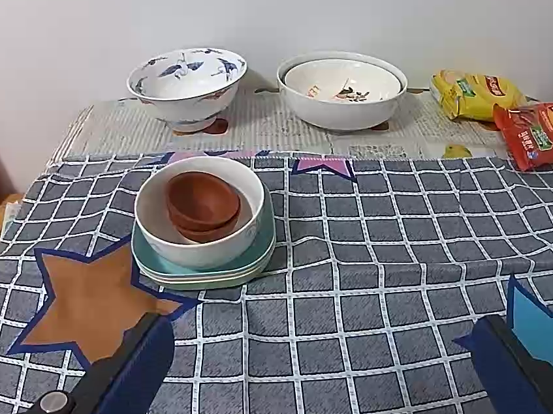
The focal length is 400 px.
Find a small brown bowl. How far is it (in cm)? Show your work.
Location: (200, 201)
Opposite edges: (166, 203), (239, 199)
Apparent size = sqrt((239 - 166)^2 + (203 - 199)^2) = 73 px
Physical size ≈ 7.1 cm
Depth = focal length * physical size / apparent size = 400 * 7.1 / 73 = 38.9 cm
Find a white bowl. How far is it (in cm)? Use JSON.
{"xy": [160, 233], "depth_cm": 34.4}
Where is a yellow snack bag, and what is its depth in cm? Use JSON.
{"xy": [465, 95], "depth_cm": 60.4}
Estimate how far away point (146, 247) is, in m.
0.351
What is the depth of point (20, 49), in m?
0.535
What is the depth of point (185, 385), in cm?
29.1
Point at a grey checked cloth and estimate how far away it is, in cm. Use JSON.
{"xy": [334, 366], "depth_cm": 31.8}
